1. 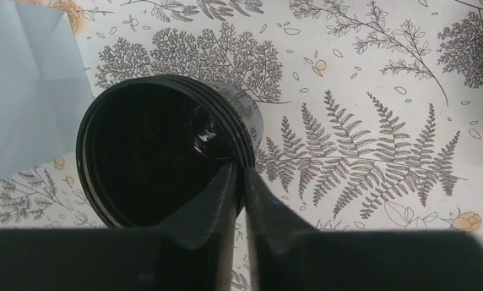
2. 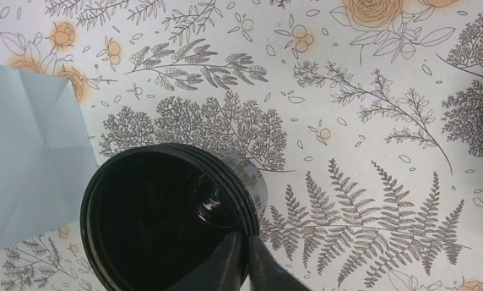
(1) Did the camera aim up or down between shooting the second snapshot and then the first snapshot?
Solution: down
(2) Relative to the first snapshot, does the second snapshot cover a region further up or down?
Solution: up
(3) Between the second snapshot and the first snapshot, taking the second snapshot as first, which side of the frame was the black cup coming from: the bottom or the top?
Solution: the bottom
